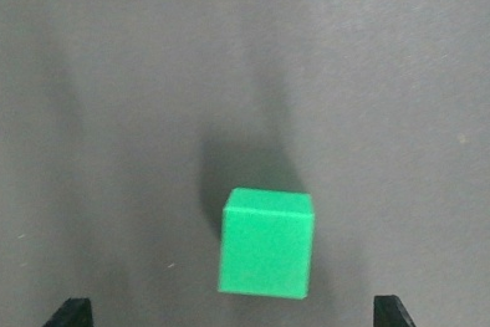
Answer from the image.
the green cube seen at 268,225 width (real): 35 mm
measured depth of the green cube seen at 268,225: 191 mm
